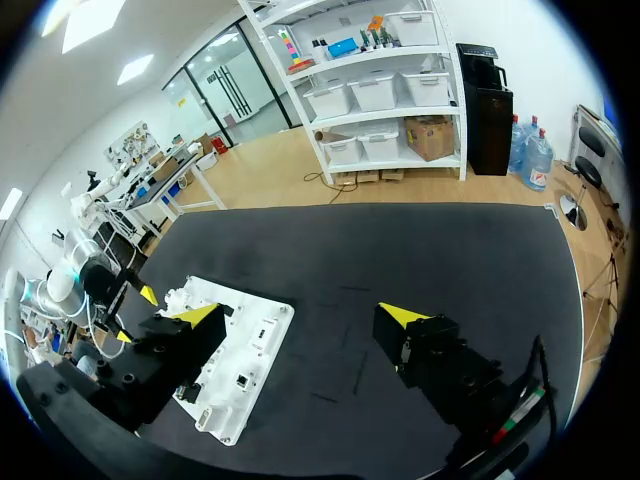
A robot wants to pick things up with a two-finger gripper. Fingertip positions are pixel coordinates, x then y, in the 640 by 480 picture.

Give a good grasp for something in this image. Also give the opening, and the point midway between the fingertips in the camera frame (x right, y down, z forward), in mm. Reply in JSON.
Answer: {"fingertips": [[249, 330], [287, 346]], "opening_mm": 73, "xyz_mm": [-60, 149, 275]}

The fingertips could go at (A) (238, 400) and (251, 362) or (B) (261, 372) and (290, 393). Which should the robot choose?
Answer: A

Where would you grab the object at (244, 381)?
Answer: [[236, 392], [257, 368]]

